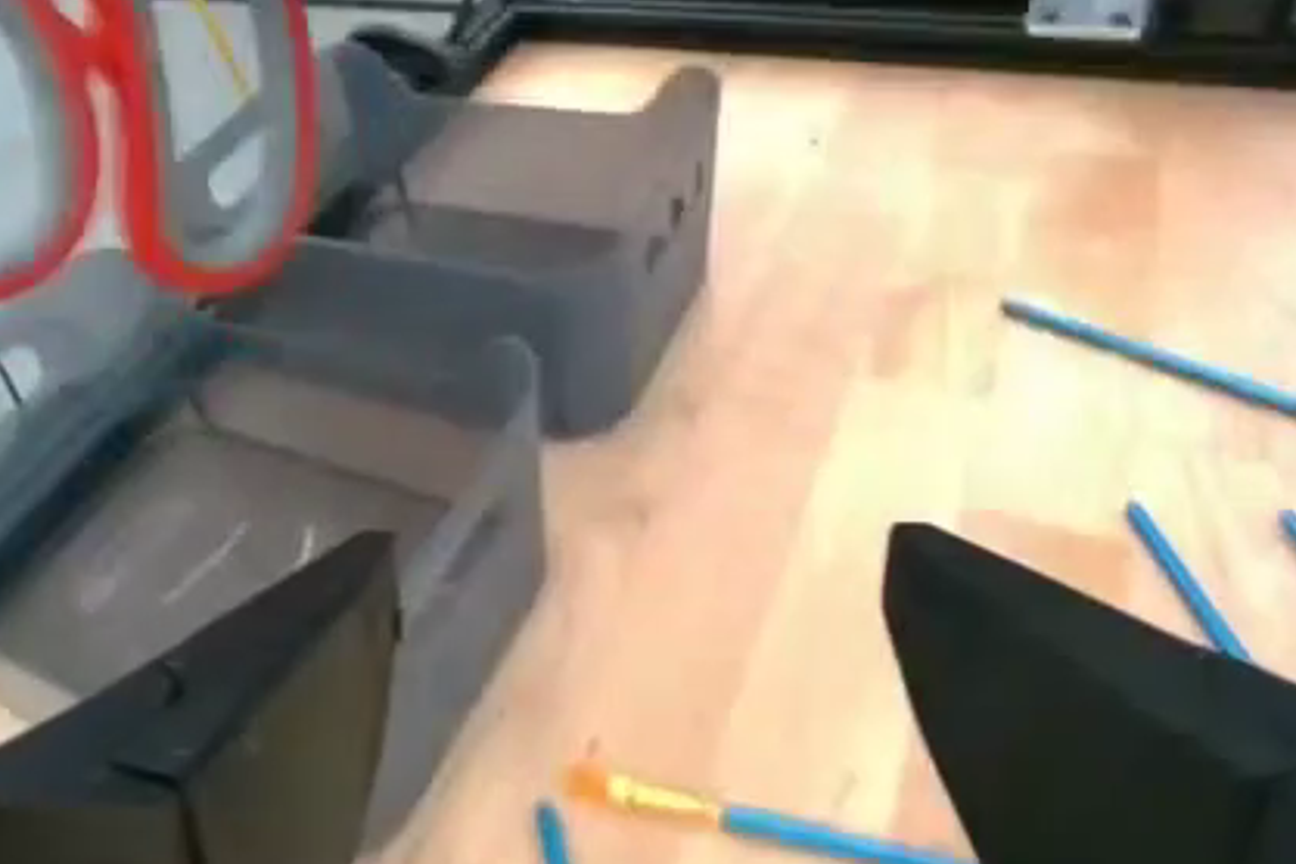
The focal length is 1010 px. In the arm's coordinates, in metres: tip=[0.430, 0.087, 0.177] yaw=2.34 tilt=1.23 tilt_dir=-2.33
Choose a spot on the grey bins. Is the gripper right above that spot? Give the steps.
Grey bins: pixel (473, 281)
Going straight down, the gripper lands: below the picture
Gap right in the picture ≈ -0.043 m
Gap up in the picture ≈ 0.189 m
Picture right, in the arm's axes = (cos(yaw), sin(yaw)) = (cos(2.34), sin(2.34)) = (-0.696, 0.718)
Picture up, in the arm's axes = (-sin(yaw), cos(yaw)) = (-0.718, -0.696)
Move = gap right × picture right + gap up × picture up = -0.043 × (-0.696, 0.718) + 0.189 × (-0.718, -0.696) = (-0.106, -0.162) m
Goal = tip + move = (0.430, 0.087) + (-0.106, -0.162) = (0.324, -0.075) m
Distance to move = √((-0.106)² + (-0.162)²) = 0.194 m
Lined up (within 0.02 m)? 0.194 ≥ 0.02, so no
